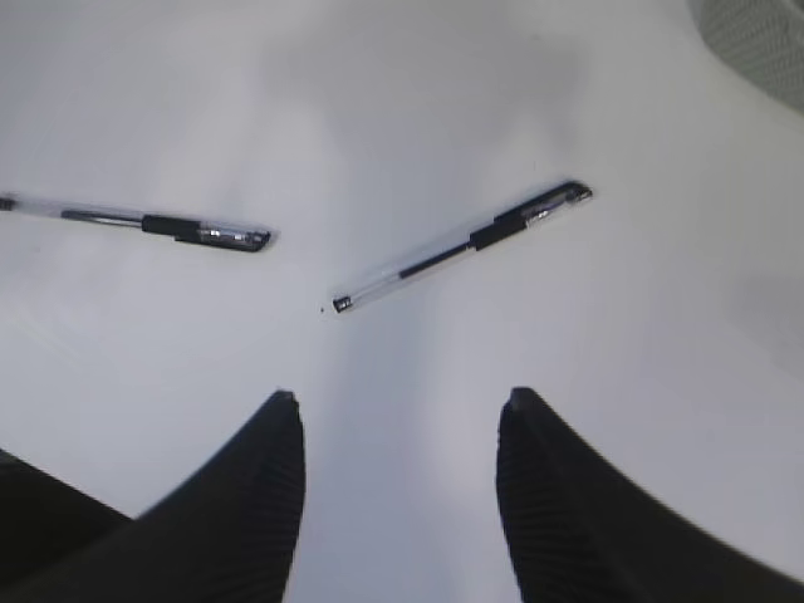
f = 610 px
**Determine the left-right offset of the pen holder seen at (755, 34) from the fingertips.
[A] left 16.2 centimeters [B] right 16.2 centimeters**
B

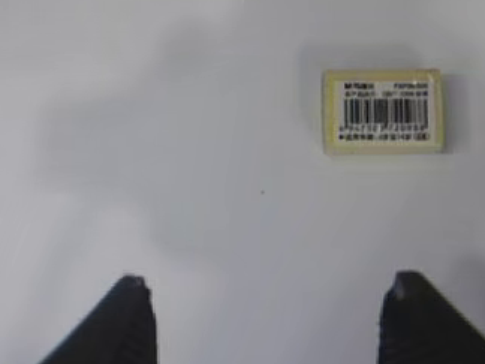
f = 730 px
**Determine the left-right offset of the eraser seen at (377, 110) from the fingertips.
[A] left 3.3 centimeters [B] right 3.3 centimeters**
B

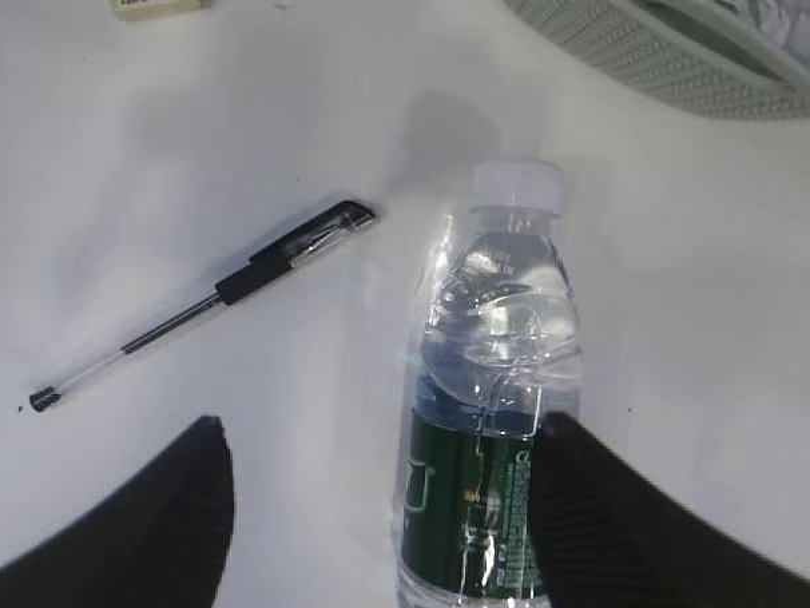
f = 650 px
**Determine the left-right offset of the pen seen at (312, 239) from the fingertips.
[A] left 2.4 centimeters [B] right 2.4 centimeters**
A

